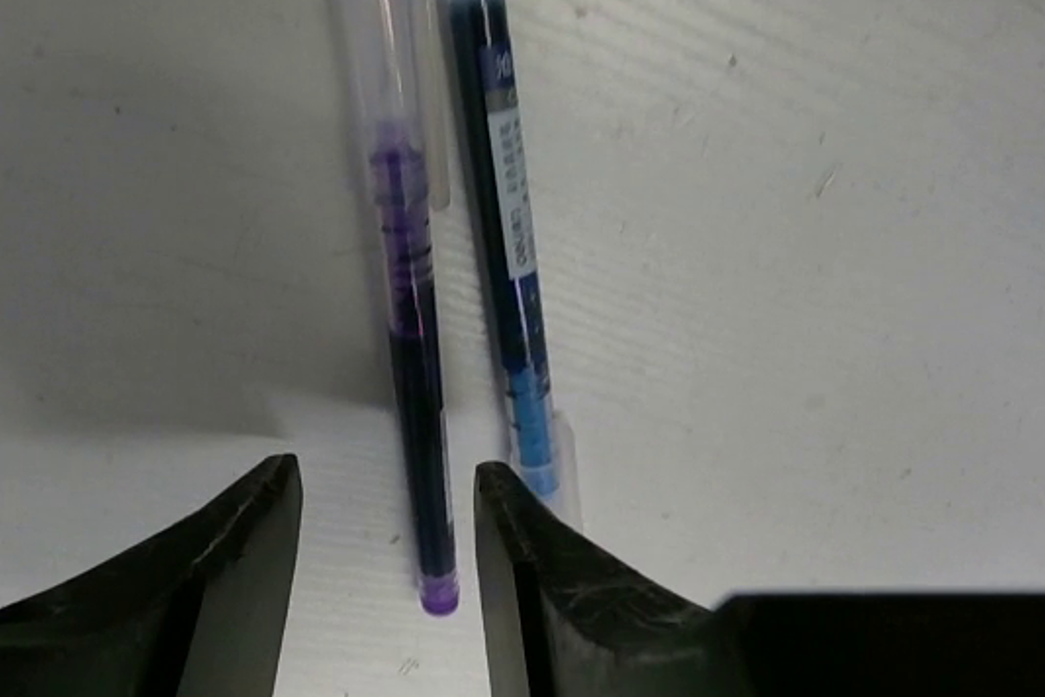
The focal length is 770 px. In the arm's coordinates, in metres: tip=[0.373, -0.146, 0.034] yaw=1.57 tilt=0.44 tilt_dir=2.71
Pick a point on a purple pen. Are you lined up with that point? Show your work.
Purple pen: at (411, 363)
Going straight down, the gripper lands at: (372, 430)
Error right in the image ≈ 0.007 m
Error up in the image ≈ 0.019 m
Image right, in the arm's axes = (cos(yaw), sin(yaw)) = (cos(1.57), sin(1.57)) = (0.001, 1.000)
Image up, in the arm's axes = (-sin(yaw), cos(yaw)) = (-1.000, 0.001)
Move = error right × image right + error up × image up = 0.007 × (0.001, 1.000) + 0.019 × (-1.000, 0.001) = (-0.019, 0.007) m
Target = tip + move = (0.373, -0.146) + (-0.019, 0.007) = (0.354, -0.139) m
Length of the move = √((-0.019)² + 0.007²) = 0.02025 m
Lined up (within 0.02 m)? 0.02025 ≥ 0.02, so no
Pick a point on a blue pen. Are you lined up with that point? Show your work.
Blue pen: at (503, 206)
Going straight down, the gripper lands at: (372, 430)
Error right in the image ≈ 0.023 m
Error up in the image ≈ 0.050 m
Image right, in the arm's axes = (cos(yaw), sin(yaw)) = (cos(1.57), sin(1.57)) = (0.001, 1.000)
Image up, in the arm's axes = (-sin(yaw), cos(yaw)) = (-1.000, 0.001)
Move = error right × image right + error up × image up = 0.023 × (0.001, 1.000) + 0.050 × (-1.000, 0.001) = (-0.050, 0.023) m
Target = tip + move = (0.373, -0.146) + (-0.050, 0.023) = (0.323, -0.123) m
Length of the move = √((-0.050)² + 0.023²) = 0.055 m
Lined up (within 0.02 m)? 0.055 ≥ 0.02, so no
